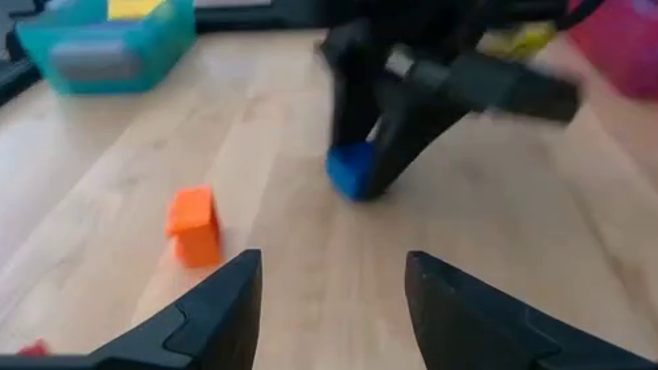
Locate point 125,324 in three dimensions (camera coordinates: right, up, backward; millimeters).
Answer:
(-99, -68, -200)

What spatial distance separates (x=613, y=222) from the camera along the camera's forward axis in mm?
248

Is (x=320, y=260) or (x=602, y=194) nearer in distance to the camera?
(x=320, y=260)

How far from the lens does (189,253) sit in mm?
223

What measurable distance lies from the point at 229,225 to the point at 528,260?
0.541 feet

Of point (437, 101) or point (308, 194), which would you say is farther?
point (308, 194)

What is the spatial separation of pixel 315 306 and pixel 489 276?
8.8 cm

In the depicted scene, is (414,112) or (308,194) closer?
(414,112)

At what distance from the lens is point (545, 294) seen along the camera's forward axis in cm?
20.9

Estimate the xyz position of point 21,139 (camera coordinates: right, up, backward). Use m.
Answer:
(-0.267, 0.040, -0.355)

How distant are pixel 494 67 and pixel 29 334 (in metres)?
0.242

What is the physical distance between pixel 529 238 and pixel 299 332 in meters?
0.135

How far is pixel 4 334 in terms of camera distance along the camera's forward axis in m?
0.196

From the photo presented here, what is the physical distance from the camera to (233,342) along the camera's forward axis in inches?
2.93

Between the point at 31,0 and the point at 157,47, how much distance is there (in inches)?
183.05

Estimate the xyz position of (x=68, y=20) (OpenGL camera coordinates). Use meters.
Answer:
(-0.284, 0.180, -0.454)

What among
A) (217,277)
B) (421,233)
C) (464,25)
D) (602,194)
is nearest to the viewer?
(217,277)

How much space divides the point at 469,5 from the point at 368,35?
0.051m

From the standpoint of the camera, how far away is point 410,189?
0.279 metres

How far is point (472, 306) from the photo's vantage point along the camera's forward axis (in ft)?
0.249

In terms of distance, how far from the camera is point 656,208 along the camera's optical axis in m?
0.257

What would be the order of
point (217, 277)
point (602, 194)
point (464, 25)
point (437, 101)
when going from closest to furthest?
point (217, 277)
point (437, 101)
point (464, 25)
point (602, 194)

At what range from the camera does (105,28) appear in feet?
1.311
